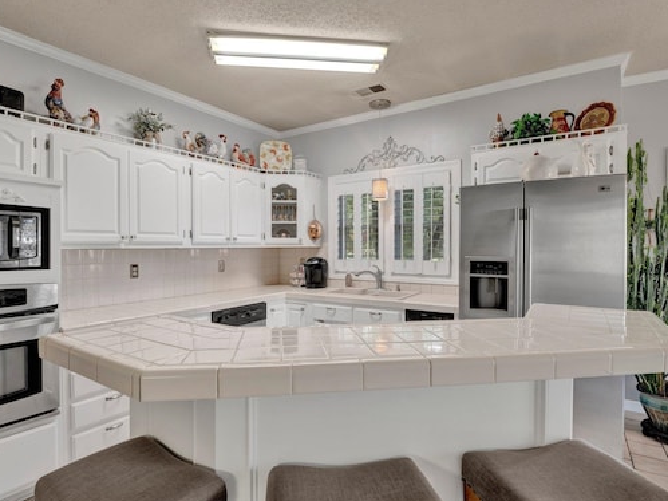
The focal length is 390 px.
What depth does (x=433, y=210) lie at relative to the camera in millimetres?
3398

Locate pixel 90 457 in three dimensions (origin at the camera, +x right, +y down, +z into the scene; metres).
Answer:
(-0.66, 0.56, 1.04)

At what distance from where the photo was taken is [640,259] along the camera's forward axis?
2771 millimetres

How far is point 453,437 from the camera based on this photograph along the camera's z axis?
1171 millimetres

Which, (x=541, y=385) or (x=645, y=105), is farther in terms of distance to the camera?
(x=645, y=105)

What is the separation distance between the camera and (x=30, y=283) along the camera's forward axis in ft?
6.27

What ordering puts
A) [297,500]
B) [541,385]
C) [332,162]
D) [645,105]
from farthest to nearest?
[332,162] → [645,105] → [541,385] → [297,500]

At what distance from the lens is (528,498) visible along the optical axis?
2.97 ft

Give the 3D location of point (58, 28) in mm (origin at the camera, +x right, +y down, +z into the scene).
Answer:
(-1604, -1288, 2201)

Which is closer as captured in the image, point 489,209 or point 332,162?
point 489,209

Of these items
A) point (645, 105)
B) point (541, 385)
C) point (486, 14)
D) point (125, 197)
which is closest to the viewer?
point (541, 385)

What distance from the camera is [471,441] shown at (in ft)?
3.86

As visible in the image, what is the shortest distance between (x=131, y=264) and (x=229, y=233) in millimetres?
809

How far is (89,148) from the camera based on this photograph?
7.80 ft

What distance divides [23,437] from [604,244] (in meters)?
3.27

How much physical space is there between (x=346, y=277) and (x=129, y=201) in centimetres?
204

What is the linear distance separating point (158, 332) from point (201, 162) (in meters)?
2.22

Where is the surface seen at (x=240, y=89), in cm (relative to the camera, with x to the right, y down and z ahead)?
(-76, -130, 310)

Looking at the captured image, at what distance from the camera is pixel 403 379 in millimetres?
930

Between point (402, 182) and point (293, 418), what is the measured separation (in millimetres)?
2801

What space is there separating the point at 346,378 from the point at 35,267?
6.21ft

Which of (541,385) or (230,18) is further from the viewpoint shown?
(230,18)

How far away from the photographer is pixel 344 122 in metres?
3.88
